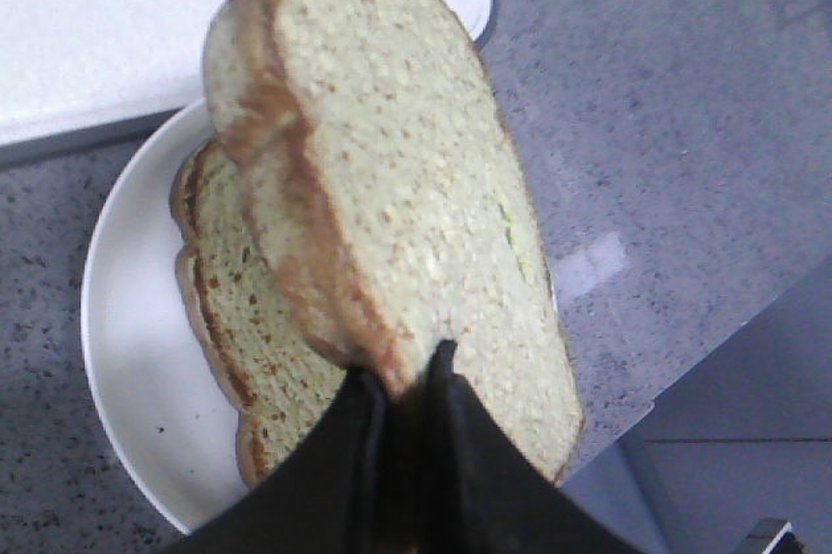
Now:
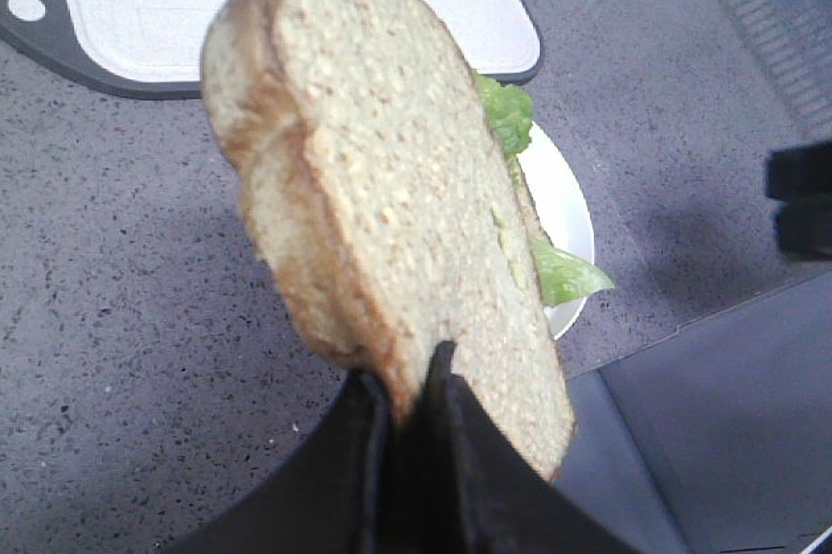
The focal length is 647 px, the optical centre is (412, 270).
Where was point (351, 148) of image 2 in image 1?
moved
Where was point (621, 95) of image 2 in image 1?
[597, 57]
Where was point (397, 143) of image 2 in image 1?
moved
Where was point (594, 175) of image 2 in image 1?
[559, 194]
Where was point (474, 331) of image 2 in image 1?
moved
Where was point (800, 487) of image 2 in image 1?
[730, 396]
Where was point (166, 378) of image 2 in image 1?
out of view
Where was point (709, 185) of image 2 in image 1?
[699, 180]
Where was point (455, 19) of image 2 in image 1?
out of view
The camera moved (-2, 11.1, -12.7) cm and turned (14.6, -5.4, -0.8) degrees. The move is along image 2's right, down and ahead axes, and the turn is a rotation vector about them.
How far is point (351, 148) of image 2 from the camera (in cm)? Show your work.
Same point in image 1: it moved, so can't triangulate
Estimated depth ≈ 11.3 cm
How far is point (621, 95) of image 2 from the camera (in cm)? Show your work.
Same point in image 1: (597, 57)
Lens distortion: small
With the camera's turn undone = (597, 57) rotated by (-14.6, 5.4, 0.8) degrees = (656, 228)
Shift in y = 228 − 95 = 133 px
Pixels from centre = 228 − 270 = -42 px
Depth = (focal length × move down − pixels from centre × move ahead) / shift = (647 × 11.1 − (-42) × (-12.7)) / 133 = (7181.7 − 533.4) / 133 = 6648.3 / 133 = 50.0 cm
